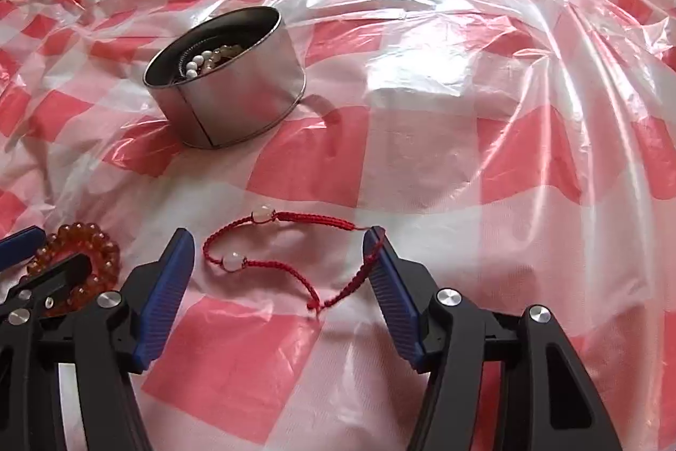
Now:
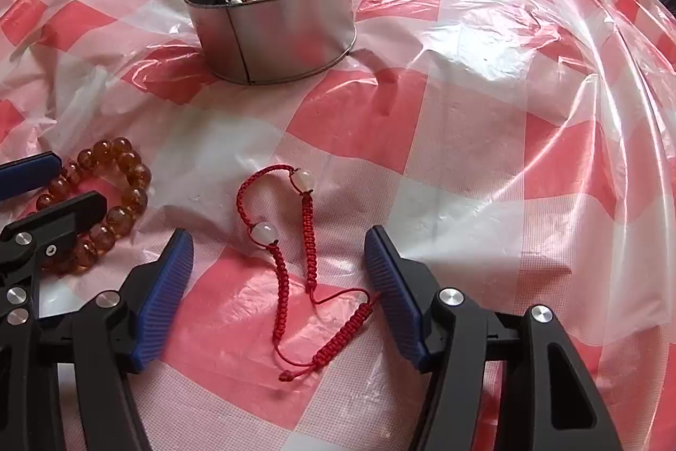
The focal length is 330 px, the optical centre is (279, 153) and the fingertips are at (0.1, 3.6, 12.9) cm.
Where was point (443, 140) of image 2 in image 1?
[392, 165]
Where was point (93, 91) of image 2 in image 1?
[80, 174]
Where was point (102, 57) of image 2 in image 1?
[84, 143]
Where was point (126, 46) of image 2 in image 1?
[103, 129]
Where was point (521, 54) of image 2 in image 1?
[467, 59]
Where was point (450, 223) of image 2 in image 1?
[408, 242]
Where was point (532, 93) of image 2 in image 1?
[479, 97]
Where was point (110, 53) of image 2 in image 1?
[90, 138]
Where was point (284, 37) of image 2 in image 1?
[236, 101]
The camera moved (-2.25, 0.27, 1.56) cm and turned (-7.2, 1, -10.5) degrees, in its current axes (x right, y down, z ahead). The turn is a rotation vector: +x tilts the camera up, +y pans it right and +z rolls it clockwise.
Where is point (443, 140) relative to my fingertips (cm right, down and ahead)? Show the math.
Same point in image 1: (392, 165)
Lens distortion: too large to triangulate
Estimated depth ≈ 13.1 cm
Right of the camera ≈ 7.1 cm
Down from the camera ≈ -0.6 cm
From the fingertips = (right, down, depth) − fingertips = (7.1, -0.6, 13.1) − (0.1, 3.6, 12.9) = (7.0, -4.2, 0.2) cm
If I closed now, would that point be between the fingertips? no
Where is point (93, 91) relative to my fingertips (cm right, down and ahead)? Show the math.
Same point in image 1: (80, 174)
Lens distortion: too large to triangulate
Estimated depth ≈ 17.3 cm
Right of the camera ≈ -11.1 cm
Down from the camera ≈ -3.8 cm
From the fingertips = (right, down, depth) − fingertips = (-11.1, -3.8, 17.3) − (0.1, 3.6, 12.9) = (-11.2, -7.4, 4.4) cm
If I closed now, would that point be between the fingertips? no
